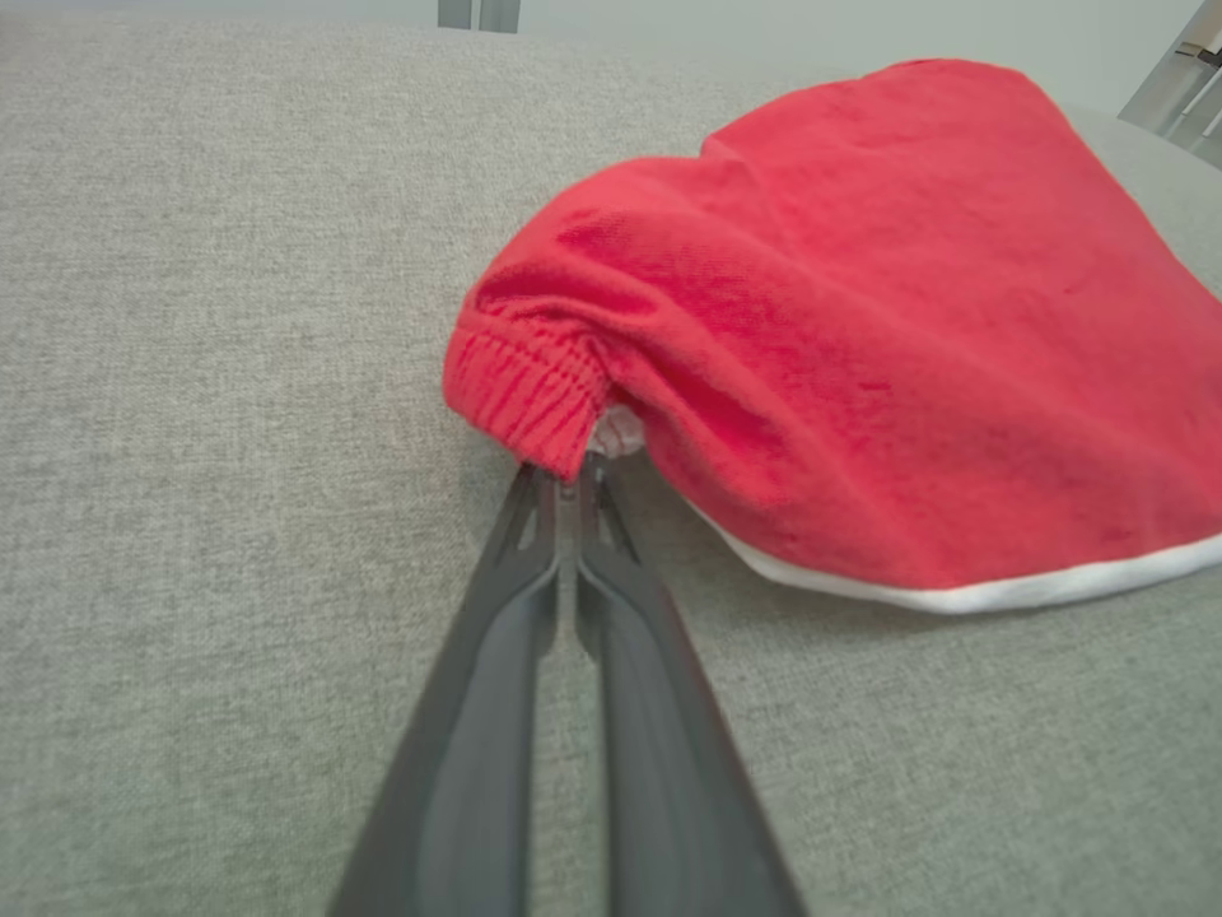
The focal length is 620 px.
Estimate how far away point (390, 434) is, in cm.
13.9
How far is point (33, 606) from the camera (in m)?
0.107
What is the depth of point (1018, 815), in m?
0.118
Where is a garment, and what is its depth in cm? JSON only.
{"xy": [974, 422], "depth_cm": 13.1}
